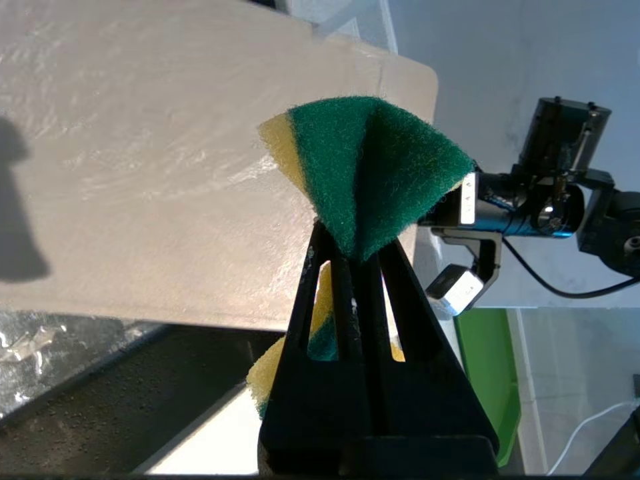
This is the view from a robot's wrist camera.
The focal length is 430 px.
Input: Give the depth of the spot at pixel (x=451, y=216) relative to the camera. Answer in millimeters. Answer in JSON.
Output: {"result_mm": 368}
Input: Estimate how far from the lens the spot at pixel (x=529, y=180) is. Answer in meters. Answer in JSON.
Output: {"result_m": 0.391}
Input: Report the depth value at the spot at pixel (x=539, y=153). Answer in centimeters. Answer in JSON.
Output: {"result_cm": 38.9}
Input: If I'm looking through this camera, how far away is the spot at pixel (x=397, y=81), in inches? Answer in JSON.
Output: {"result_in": 16.2}
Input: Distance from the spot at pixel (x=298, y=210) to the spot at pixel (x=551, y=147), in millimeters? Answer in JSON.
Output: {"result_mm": 229}
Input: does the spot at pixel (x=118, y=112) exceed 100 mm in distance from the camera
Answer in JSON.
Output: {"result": true}
